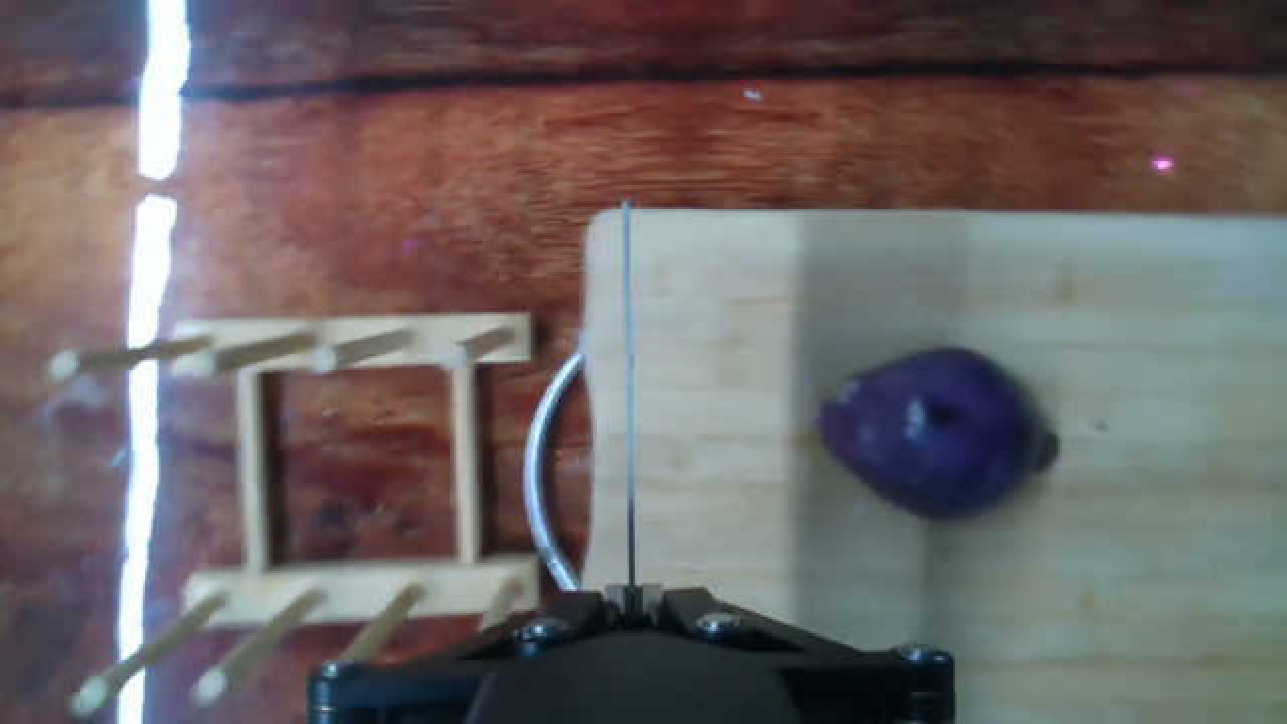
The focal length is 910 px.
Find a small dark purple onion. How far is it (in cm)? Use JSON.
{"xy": [932, 423], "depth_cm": 36.7}
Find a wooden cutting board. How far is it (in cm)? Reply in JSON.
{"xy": [1096, 594], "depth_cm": 39.8}
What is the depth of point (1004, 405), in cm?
36.9
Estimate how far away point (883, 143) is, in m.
0.40
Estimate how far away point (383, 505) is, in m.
0.42
